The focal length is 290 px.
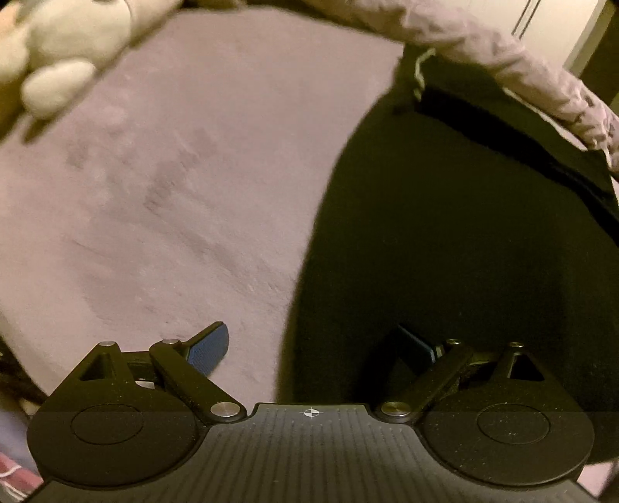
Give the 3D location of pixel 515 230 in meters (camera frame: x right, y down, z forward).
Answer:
(0.176, -0.022, 0.204)

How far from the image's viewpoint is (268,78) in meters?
0.27

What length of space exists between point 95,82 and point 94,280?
0.884 feet

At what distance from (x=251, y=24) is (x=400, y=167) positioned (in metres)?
0.41

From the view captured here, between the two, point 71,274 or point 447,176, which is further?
point 447,176

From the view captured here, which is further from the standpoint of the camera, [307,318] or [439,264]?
[439,264]

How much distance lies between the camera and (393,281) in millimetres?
160

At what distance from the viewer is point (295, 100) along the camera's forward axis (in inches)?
9.91

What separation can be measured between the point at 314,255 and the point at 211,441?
11.9 cm

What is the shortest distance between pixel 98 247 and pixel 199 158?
0.10 m

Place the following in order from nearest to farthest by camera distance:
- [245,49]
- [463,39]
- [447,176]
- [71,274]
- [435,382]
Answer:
[435,382] < [71,274] < [447,176] < [245,49] < [463,39]

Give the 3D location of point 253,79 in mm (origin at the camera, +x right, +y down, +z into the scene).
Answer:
(-61, -188, 262)

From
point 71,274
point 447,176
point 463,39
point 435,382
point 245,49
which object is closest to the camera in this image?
point 435,382

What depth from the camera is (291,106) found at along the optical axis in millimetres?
244

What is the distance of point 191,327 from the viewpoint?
143 mm

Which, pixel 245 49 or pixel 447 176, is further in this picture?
pixel 245 49

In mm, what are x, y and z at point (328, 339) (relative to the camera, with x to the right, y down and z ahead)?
(9, 41, 141)

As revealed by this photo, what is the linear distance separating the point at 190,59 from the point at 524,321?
0.43 metres

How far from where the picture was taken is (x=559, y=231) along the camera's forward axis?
0.22 meters

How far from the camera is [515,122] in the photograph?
0.34 m

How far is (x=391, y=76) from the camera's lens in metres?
0.34

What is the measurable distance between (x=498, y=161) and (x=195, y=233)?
0.30m

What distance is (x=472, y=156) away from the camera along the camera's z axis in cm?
24.3
